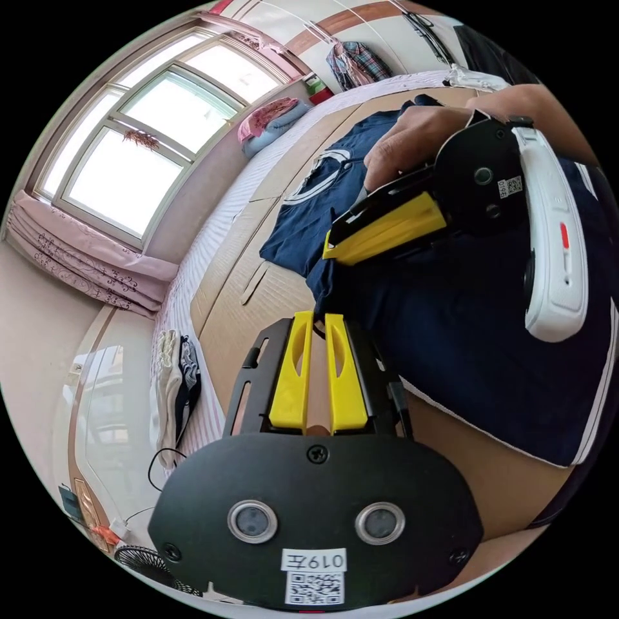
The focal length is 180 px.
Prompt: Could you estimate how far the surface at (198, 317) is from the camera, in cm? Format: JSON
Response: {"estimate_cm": 69.5}

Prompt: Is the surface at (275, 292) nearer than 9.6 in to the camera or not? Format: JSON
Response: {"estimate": false}

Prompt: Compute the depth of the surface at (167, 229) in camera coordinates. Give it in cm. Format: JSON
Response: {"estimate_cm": 161.5}

